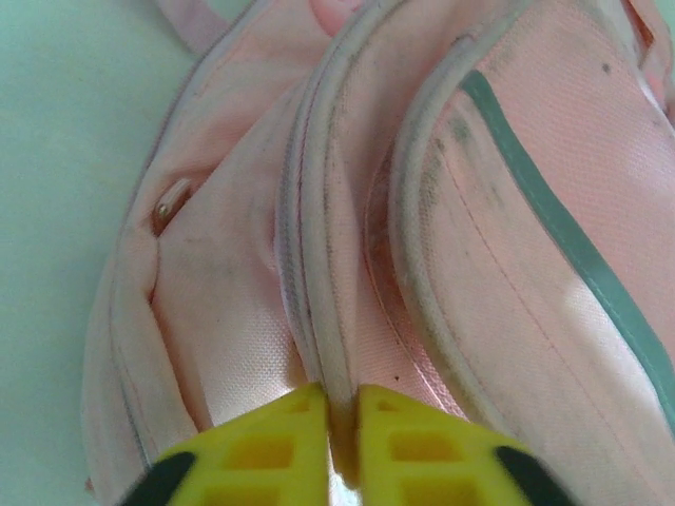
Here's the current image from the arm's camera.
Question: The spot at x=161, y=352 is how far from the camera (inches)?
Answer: From where the picture was taken, the spot at x=161, y=352 is about 4.7 in away.

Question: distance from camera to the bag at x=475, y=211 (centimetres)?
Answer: In this image, the depth of the bag at x=475, y=211 is roughly 11.2 cm.

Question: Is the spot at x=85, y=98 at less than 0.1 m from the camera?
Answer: No

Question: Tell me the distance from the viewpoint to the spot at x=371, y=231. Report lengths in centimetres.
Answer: The spot at x=371, y=231 lies at roughly 10.5 cm from the camera.

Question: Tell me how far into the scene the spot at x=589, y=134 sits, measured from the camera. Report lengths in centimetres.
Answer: From the lens, the spot at x=589, y=134 is about 14.5 cm away.

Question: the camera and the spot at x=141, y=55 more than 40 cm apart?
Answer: No

